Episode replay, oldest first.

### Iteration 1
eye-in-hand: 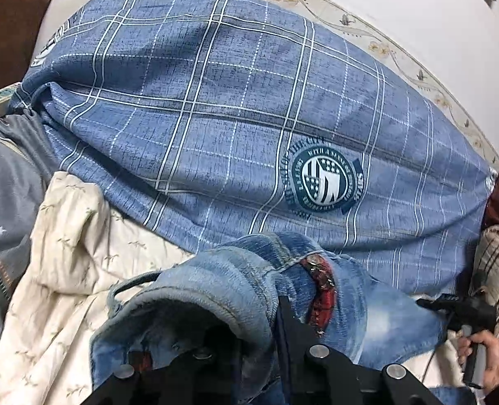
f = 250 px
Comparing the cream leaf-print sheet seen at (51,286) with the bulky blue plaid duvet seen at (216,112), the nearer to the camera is the cream leaf-print sheet.
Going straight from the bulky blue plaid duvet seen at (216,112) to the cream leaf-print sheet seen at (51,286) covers 31.7 centimetres.
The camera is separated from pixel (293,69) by 36.6 centimetres.
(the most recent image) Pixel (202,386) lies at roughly 5.5 centimetres from the camera.

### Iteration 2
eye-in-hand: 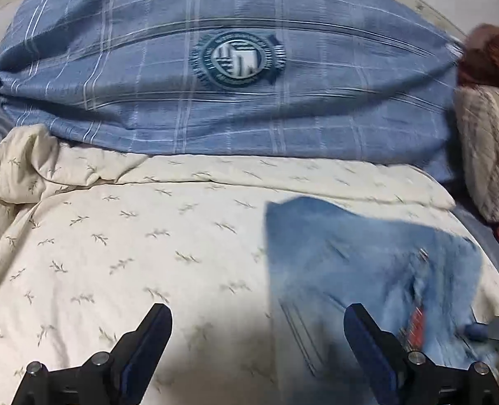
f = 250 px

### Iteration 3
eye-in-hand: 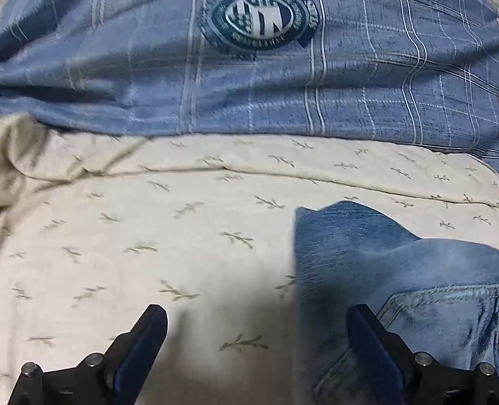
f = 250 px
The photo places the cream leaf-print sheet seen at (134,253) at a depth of 17.0 centimetres.
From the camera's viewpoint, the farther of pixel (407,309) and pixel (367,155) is pixel (367,155).
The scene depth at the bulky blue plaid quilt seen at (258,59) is 28.7 centimetres.
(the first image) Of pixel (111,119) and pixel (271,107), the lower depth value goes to pixel (111,119).
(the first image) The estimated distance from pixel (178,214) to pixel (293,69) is 29.0 centimetres.
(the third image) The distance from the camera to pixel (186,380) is 10.5 centimetres.
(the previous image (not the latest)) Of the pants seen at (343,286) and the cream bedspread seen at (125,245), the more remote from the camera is the cream bedspread.
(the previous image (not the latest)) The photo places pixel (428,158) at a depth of 48.9 centimetres.
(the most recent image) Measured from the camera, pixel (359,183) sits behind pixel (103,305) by 10.2 centimetres.
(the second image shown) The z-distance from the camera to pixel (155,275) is 21.0 centimetres.
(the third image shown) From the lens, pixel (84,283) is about 14.7 centimetres away.
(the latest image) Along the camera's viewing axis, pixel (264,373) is 11.0 centimetres out.
